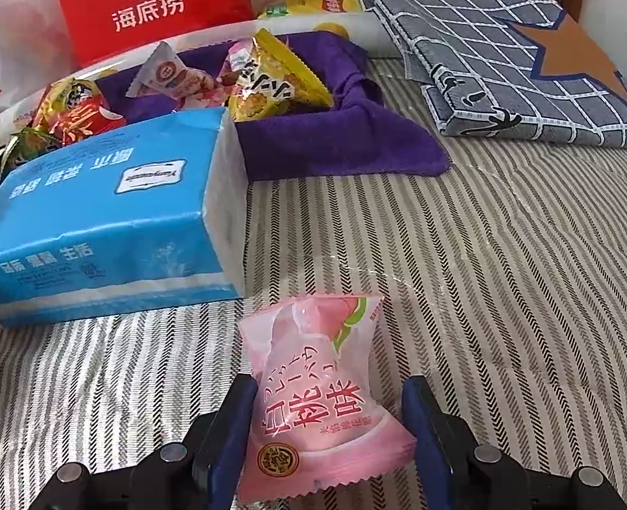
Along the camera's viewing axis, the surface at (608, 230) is 173 mm out.
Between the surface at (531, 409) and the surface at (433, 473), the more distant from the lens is the surface at (531, 409).
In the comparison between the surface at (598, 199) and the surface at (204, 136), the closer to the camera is the surface at (204, 136).
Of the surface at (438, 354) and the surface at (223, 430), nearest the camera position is the surface at (223, 430).
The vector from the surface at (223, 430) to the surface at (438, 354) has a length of 88 mm.
